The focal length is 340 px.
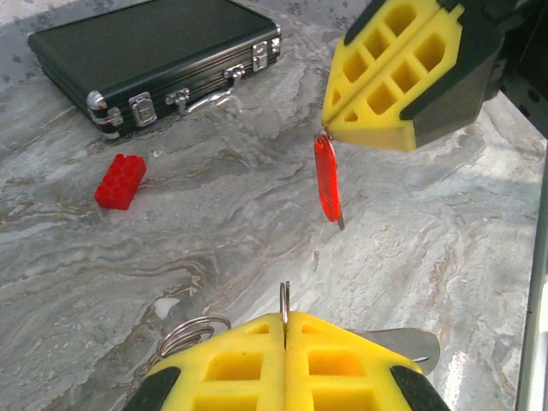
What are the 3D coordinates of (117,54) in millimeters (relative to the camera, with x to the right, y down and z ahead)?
(-205, -194, 426)

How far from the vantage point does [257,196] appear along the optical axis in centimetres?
38.4

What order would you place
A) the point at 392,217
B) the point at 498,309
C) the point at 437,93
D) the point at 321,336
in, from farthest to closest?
the point at 392,217, the point at 498,309, the point at 437,93, the point at 321,336

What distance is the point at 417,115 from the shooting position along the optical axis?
0.406 ft

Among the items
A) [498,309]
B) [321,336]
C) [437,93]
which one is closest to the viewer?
[321,336]

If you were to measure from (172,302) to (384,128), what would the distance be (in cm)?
25.0

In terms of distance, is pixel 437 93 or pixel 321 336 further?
pixel 437 93

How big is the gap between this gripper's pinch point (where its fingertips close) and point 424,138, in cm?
10.5

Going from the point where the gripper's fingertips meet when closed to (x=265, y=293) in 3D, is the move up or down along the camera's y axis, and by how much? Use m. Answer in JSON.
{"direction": "down", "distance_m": 0.047}

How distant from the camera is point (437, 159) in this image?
1.436ft

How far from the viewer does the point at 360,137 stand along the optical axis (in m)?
0.147

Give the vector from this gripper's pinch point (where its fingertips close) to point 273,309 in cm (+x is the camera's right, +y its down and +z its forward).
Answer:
(-0.6, 5.9, 21.2)

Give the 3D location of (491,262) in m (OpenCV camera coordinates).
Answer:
(0.223, 0.059, 0.347)

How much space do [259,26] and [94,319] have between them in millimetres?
437

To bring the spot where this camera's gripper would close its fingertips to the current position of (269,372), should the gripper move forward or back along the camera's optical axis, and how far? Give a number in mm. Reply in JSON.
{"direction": "back", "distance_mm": 31}

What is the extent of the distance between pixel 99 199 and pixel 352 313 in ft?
0.916

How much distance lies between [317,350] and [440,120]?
10.9cm

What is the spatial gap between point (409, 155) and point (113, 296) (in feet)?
1.247

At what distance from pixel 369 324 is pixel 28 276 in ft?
1.045

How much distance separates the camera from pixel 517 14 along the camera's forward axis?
0.347 ft

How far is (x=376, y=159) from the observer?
1.416 ft

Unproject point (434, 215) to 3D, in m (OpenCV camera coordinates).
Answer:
(0.178, 0.011, 0.381)

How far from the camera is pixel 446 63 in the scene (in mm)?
116

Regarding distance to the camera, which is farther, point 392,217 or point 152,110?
point 152,110

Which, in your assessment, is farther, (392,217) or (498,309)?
(392,217)

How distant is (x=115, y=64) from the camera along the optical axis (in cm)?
41.2

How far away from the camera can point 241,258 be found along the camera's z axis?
0.336m
